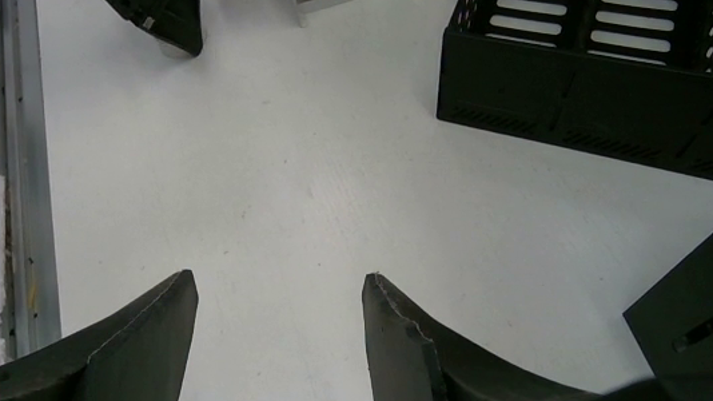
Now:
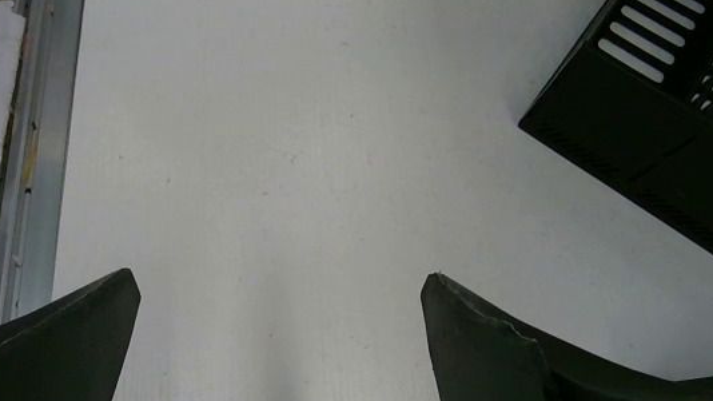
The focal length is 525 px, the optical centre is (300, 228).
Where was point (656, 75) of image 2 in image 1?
[550, 28]
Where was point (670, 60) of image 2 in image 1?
[563, 11]
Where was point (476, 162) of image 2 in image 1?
[406, 162]
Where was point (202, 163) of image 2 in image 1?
[168, 244]
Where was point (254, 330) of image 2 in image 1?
[243, 374]
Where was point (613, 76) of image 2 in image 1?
[481, 47]
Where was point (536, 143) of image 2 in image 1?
[456, 127]
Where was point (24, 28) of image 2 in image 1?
[5, 184]
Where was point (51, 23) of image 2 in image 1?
[26, 172]
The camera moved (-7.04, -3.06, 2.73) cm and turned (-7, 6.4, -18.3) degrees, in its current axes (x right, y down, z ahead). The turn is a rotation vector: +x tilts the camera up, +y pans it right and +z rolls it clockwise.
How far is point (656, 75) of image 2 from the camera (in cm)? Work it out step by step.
Match in image 1: (550, 28)
Lens distortion: small
Corrected for the turn = (550, 28) rotated by (7, -6.4, 18.3) degrees = (550, 46)
Shift in x = 550 − 656 = -106 px
Pixels from centre = 550 − 300 = 250 px
Depth = (focal length × move right − pixels from centre × move ahead) ÷ shift = (525 × (-7.04) − 250 × 2.73) ÷ (-106) = (-3696 − 682.5) ÷ (-106) = -4378.5 ÷ (-106) = 41.3 cm
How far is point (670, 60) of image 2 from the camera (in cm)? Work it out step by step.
Match in image 1: (563, 11)
Lens distortion: small
Corrected for the turn = (563, 11) rotated by (7, -6.4, 18.3) degrees = (568, 34)
Shift in x = 568 − 670 = -102 px
Pixels from centre = 568 − 300 = 268 px
Depth = (focal length × move right − pixels from centre × move ahead) ÷ shift = (525 × (-7.04) − 268 × 2.73) ÷ (-102) = (-3696 − 731.64) ÷ (-102) = -4427.64 ÷ (-102) = 43.4 cm
